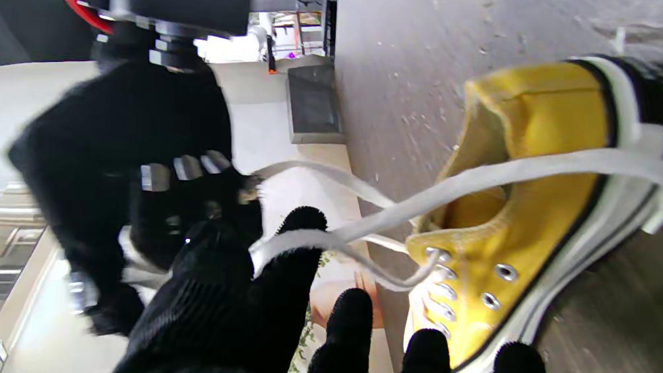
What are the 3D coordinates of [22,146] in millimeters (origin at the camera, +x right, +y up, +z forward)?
(-125, 16, 139)

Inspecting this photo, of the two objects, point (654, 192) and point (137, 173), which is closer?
point (654, 192)

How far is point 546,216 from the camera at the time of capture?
0.124m

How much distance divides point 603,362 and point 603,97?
0.358ft

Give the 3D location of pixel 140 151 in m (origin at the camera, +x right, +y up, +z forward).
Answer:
(-0.089, 0.016, 0.164)

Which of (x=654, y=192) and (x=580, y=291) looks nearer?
(x=654, y=192)

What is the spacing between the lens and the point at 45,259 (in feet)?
1.778

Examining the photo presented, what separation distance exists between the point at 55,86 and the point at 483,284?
3.221ft

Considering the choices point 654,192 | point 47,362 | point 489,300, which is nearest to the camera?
point 654,192

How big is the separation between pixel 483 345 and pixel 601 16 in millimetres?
147

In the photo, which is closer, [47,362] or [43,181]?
[43,181]

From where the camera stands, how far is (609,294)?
0.476 ft

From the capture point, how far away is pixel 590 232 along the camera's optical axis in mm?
123

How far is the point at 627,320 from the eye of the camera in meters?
0.137

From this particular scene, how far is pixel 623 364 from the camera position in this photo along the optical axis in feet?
0.454

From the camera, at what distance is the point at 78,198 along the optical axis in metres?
0.150

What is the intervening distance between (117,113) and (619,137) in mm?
189

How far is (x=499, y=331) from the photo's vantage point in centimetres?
16.1

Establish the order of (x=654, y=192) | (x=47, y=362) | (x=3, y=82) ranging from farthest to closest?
(x=3, y=82), (x=47, y=362), (x=654, y=192)

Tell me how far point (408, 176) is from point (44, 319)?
54.4 cm

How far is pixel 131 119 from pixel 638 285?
216 mm

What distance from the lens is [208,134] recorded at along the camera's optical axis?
18.7 cm

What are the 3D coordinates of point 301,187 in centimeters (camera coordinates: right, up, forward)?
(-5.5, -0.2, 66.0)
